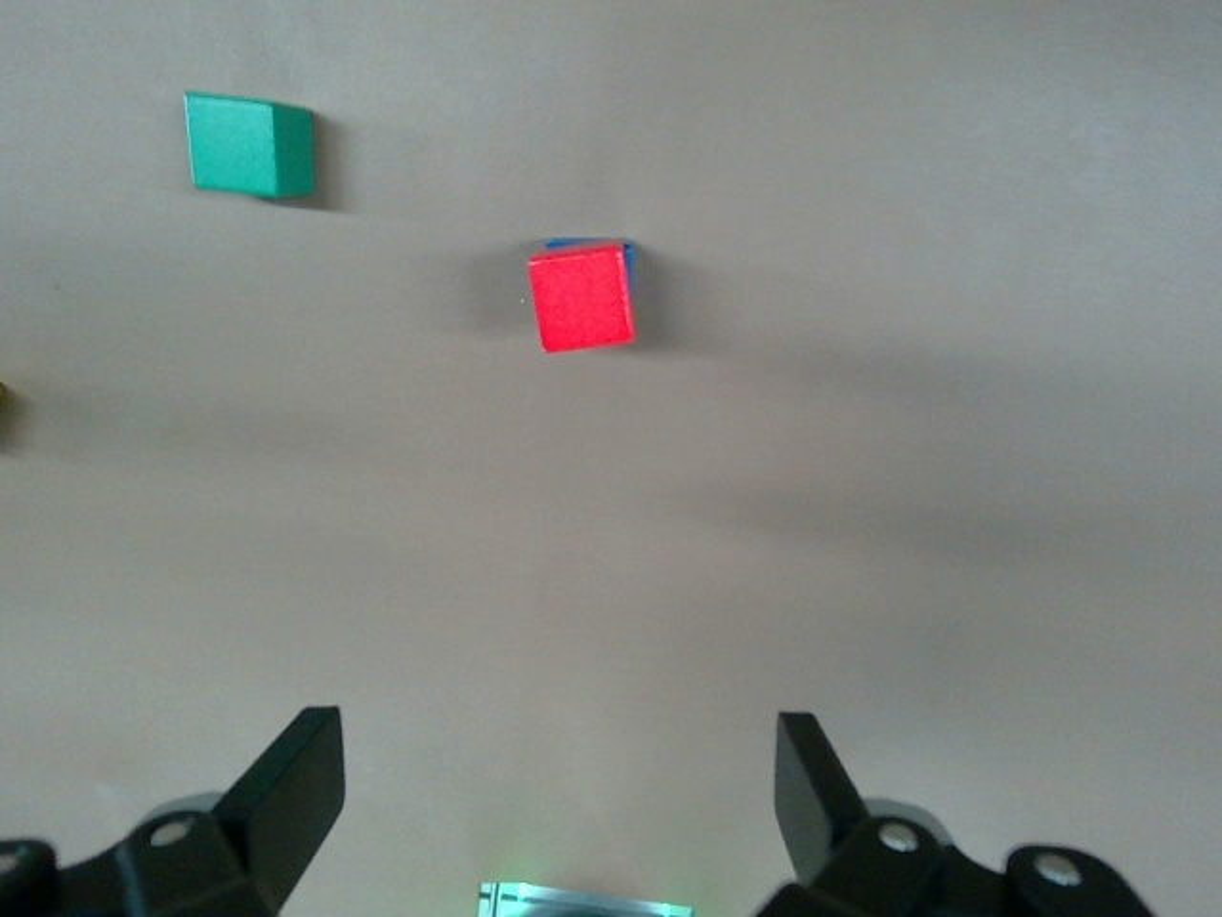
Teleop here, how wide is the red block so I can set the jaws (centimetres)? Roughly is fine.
5 cm
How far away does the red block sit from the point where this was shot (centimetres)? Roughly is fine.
38 cm
